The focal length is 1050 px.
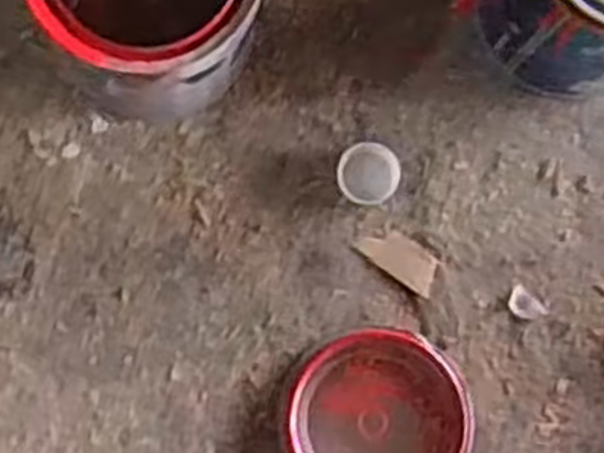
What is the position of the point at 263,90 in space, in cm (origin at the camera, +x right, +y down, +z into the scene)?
(-2.1, -7.7, 59.3)

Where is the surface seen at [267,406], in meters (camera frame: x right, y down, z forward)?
(-0.019, 0.098, 0.572)

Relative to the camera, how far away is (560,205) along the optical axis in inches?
23.50

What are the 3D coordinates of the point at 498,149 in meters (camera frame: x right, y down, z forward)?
(0.112, -0.044, 0.596)

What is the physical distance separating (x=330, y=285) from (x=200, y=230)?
0.260 feet

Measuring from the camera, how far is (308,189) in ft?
1.94

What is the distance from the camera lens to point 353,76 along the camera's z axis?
59.6cm

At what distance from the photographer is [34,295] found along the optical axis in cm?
57.3

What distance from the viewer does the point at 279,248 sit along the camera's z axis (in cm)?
58.6

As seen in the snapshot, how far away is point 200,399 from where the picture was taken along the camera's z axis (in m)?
0.57

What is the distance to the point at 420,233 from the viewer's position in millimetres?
589

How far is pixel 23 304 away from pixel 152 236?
0.08 metres

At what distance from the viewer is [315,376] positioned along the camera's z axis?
22.55 inches

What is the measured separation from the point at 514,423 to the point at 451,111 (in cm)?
17.9

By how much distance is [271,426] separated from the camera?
0.57 m

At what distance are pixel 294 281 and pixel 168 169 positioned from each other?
95mm

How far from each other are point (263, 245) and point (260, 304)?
0.03 m

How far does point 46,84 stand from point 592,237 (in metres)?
0.32
